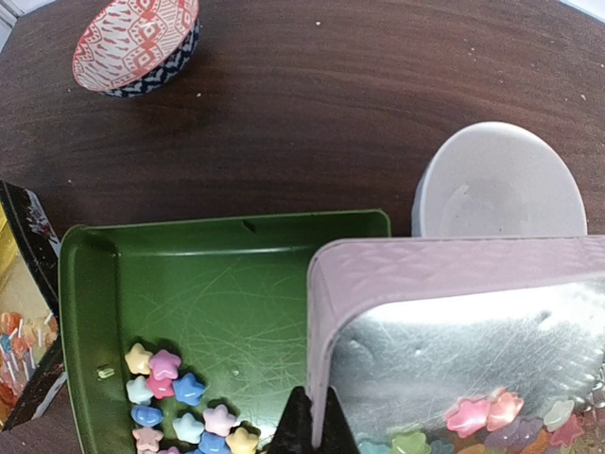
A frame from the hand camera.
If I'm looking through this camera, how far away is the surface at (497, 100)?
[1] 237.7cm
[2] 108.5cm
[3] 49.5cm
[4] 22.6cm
[4]

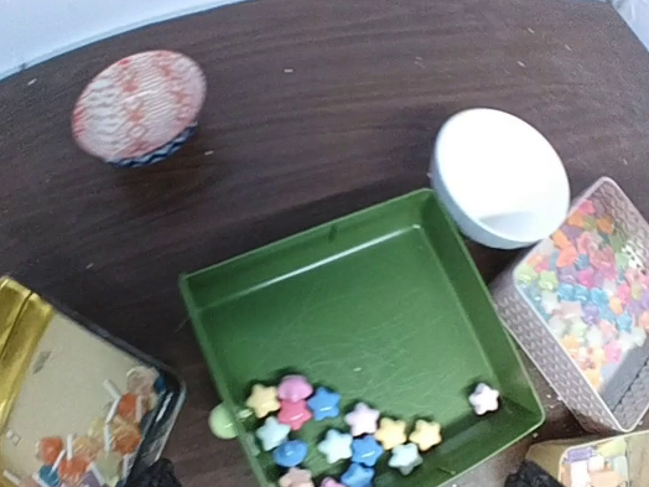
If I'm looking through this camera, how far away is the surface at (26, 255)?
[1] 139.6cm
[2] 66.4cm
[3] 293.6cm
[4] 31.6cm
[4]

